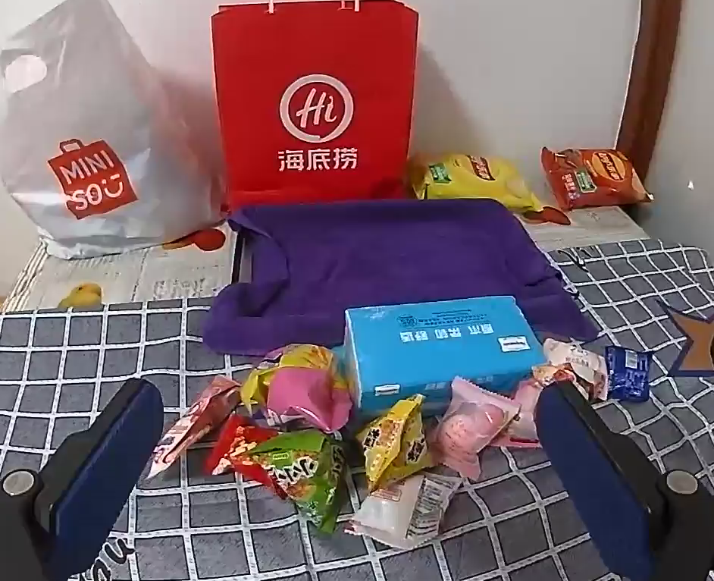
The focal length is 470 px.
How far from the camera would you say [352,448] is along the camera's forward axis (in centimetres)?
35.5

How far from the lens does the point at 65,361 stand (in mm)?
386

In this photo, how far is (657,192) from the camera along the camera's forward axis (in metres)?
0.72

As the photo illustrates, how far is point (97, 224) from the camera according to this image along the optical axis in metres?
0.49

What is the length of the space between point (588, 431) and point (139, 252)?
55.7 cm

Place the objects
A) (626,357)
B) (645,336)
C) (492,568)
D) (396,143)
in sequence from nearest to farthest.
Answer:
(492,568) < (626,357) < (645,336) < (396,143)

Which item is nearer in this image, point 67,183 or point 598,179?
point 67,183

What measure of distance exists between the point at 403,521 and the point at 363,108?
43.0 centimetres

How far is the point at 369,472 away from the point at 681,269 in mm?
538

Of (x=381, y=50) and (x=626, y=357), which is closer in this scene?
(x=626, y=357)

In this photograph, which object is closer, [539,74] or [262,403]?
[262,403]

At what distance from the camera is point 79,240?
0.50 m

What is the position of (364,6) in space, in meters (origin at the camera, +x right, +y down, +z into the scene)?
(0.011, -0.329, 0.470)

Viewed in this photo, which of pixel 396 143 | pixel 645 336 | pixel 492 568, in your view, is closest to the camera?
pixel 492 568

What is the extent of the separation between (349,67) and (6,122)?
39.5 cm

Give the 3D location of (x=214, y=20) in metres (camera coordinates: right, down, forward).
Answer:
(-0.151, -0.282, 0.414)

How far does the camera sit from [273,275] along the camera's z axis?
497 mm

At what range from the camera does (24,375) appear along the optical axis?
36.6cm

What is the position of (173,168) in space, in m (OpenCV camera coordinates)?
(-0.212, -0.139, 0.496)

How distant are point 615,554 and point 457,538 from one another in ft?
0.81

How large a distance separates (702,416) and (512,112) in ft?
1.76

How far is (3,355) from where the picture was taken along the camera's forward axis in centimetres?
37.2

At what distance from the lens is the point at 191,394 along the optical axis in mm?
384
